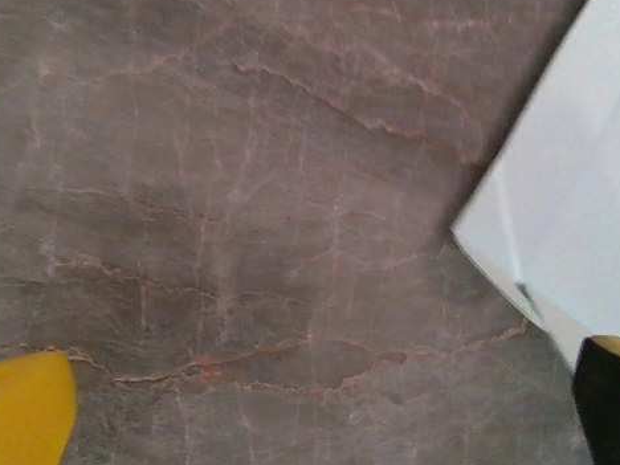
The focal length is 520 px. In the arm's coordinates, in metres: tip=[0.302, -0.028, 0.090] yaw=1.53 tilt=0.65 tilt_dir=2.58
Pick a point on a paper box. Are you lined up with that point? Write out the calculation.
Paper box: pixel (603, 220)
Going straight down, the gripper lands at: (237, 303)
Gap right in the picture: about 0.154 m
Gap up in the picture: about 0.025 m
Picture right, in the arm's axes = (cos(yaw), sin(yaw)) = (cos(1.53), sin(1.53)) = (0.041, 0.999)
Picture up, in the arm's axes = (-sin(yaw), cos(yaw)) = (-0.999, 0.041)
Move = gap right * picture right + gap up * picture up = 0.154 * (0.041, 0.999) + 0.025 * (-0.999, 0.041) = (-0.019, 0.155) m
New position = tip + move = (0.302, -0.028) + (-0.019, 0.155) = (0.283, 0.127) m
Distance to move = sqrt((-0.019)^2 + 0.155^2) = 0.156 m
Lined up (within 0.02 m)? 0.156 >= 0.02, so no
